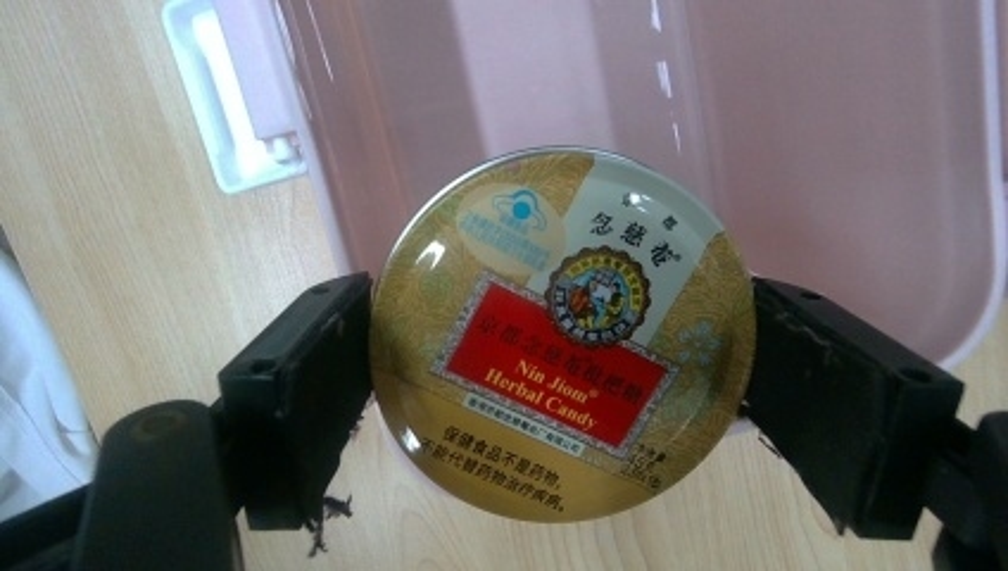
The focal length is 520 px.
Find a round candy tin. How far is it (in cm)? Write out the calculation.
Pixel: (564, 315)
Endpoints: (372, 334), (754, 334)
Apparent size = 754 - 372 = 382 px
Physical size ≈ 6.4 cm
Depth = focal length * physical size / apparent size = 520 * 6.4 / 382 = 8.7 cm
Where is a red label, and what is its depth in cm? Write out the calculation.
Pixel: (586, 386)
Endpoints: (469, 325), (641, 412)
Apparent size = sqrt((641 - 469)^2 + (412 - 325)^2) = 193 px
Physical size ≈ 3.3 cm
Depth = focal length * physical size / apparent size = 520 * 3.3 / 193 = 8.9 cm
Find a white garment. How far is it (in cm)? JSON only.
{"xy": [46, 436], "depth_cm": 28.1}
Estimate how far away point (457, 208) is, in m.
0.081
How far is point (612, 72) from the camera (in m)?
0.230
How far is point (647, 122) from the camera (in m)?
0.235
